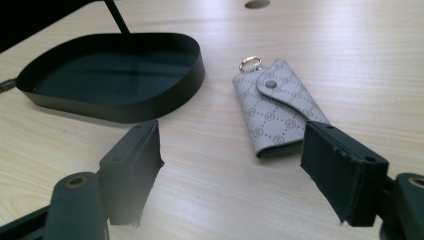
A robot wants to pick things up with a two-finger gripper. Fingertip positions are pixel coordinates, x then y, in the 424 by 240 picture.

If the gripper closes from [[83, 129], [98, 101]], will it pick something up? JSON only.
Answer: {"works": true}

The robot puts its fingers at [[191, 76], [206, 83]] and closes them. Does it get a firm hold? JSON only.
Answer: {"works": false, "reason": "off_balance"}

